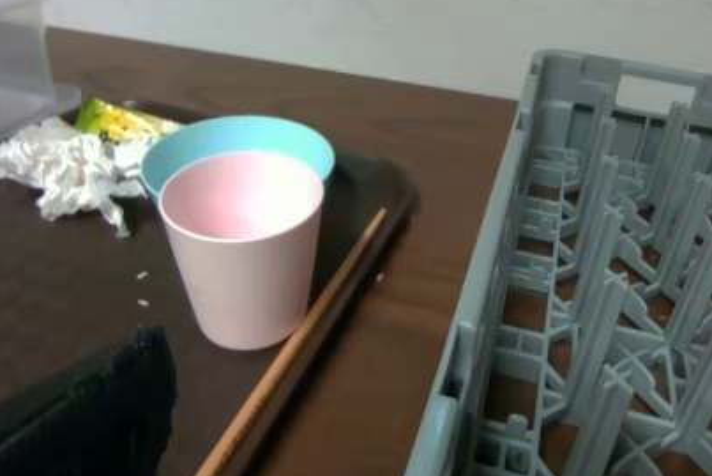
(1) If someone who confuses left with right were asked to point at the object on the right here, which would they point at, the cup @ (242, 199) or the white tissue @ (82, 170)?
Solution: The white tissue.
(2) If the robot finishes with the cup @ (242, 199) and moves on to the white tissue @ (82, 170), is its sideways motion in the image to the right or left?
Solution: Left.
